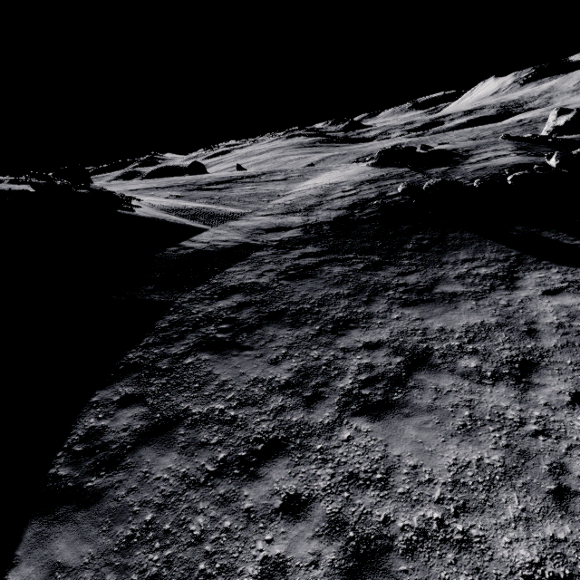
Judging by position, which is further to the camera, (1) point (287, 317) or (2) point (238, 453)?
(1) point (287, 317)

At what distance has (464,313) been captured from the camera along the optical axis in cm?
825

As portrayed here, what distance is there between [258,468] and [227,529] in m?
0.96

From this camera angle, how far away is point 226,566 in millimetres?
3990

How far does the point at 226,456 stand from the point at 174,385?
221 centimetres

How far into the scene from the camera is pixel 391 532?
415 cm

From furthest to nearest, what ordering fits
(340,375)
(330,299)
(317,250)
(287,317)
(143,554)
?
1. (317,250)
2. (330,299)
3. (287,317)
4. (340,375)
5. (143,554)

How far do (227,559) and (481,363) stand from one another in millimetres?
6209

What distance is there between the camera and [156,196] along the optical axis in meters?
23.1

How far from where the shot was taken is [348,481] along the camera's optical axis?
188 inches

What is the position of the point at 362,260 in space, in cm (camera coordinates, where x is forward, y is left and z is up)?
(1170, -294, 119)

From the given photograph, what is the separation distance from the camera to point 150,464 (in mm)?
5184

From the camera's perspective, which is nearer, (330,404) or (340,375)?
(330,404)

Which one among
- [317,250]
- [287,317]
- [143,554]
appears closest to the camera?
[143,554]

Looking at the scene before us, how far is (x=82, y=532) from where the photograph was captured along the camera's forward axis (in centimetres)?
439

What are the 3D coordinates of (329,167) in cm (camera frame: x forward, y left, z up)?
(3011, -409, 1275)

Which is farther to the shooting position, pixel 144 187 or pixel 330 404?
pixel 144 187

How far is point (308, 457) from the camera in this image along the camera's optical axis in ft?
17.1

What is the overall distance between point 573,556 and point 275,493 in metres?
4.01

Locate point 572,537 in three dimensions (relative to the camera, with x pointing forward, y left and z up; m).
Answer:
(3.91, -3.80, -3.34)

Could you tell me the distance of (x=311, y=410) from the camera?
6016 mm

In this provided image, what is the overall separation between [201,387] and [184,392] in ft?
1.24

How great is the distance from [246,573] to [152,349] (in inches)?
212
